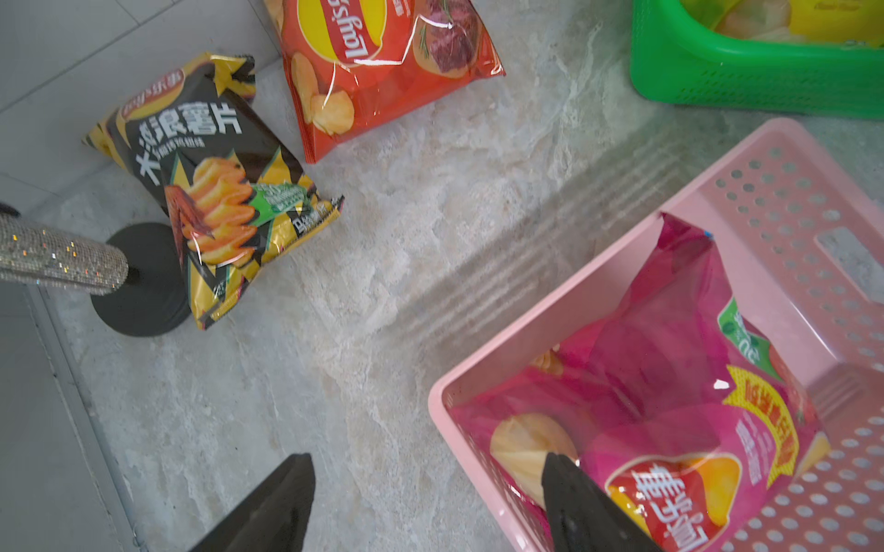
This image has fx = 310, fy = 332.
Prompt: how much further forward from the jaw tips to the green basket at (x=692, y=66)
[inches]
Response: Looking down the gripper's axis, the fingertips are behind the green basket at (x=692, y=66) by 9.6 in.

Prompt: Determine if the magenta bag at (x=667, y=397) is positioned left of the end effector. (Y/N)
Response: N

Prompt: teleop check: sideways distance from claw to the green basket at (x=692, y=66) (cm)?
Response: Laterally, the green basket at (x=692, y=66) lies away from the gripper tips by 21.6 cm to the right.

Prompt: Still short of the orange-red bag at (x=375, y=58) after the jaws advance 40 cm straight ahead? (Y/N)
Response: N

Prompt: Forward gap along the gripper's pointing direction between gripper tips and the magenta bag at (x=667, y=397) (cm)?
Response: Looking down the gripper's axis, the fingertips are behind the magenta bag at (x=667, y=397) by 7.3 cm.

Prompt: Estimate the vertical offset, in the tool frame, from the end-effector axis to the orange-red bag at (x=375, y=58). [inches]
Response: The up/down offset of the orange-red bag at (x=375, y=58) from the tool axis, in the end effector's frame, is 5.3 in up.

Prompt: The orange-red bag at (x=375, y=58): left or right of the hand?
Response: From the hand's current position, the orange-red bag at (x=375, y=58) is to the left.

